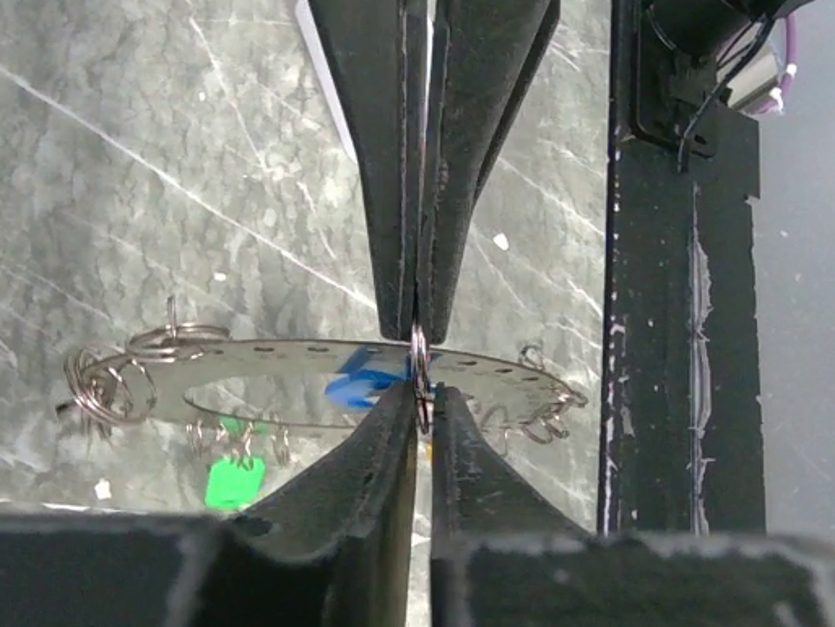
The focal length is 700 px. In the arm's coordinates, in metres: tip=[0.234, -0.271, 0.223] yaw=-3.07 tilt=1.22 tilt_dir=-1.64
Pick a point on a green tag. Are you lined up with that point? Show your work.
Green tag: at (236, 479)
Where the gripper would land if lowered vertically: (285, 473)
Offset right in the picture ≈ -0.022 m
Offset up in the picture ≈ -0.004 m
Picture right, in the arm's axes = (cos(yaw), sin(yaw)) = (cos(-3.07), sin(-3.07)) = (-0.997, -0.072)
Picture up, in the arm's axes = (-sin(yaw), cos(yaw)) = (0.072, -0.997)
Move = offset right × picture right + offset up × picture up = -0.022 × (-0.997, -0.072) + (-0.004) × (0.072, -0.997) = (0.022, 0.006) m
Target = tip + move = (0.234, -0.271) + (0.022, 0.006) = (0.256, -0.265) m
Distance to move = √(0.022² + 0.006²) = 0.023 m
Lined up (within 0.02 m)? 0.023 ≥ 0.02, so no
